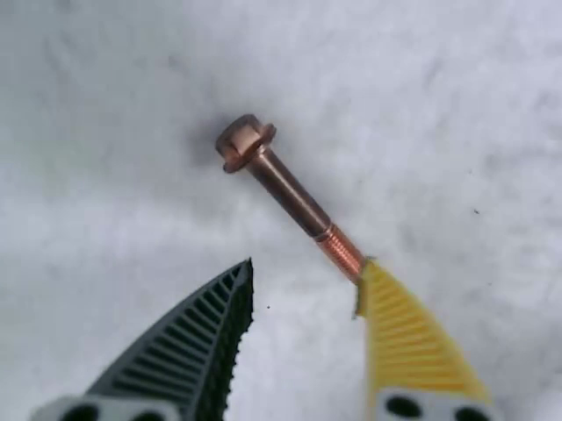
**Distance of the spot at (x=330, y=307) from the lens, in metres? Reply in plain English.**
The estimated depth of the spot at (x=330, y=307) from the camera is 0.158 metres.

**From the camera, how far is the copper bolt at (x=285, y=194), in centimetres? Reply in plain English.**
The copper bolt at (x=285, y=194) appears at a camera distance of 13.1 centimetres.

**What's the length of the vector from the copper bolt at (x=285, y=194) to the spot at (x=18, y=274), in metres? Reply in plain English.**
Measured in 3D, the distance from the copper bolt at (x=285, y=194) to the spot at (x=18, y=274) is 0.096 metres.

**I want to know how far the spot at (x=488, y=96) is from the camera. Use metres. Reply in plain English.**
The spot at (x=488, y=96) appears at a camera distance of 0.142 metres.

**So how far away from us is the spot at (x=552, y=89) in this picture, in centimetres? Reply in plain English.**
From the viewpoint of this photo, the spot at (x=552, y=89) is 14.5 centimetres away.

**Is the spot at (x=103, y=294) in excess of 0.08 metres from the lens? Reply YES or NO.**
YES.

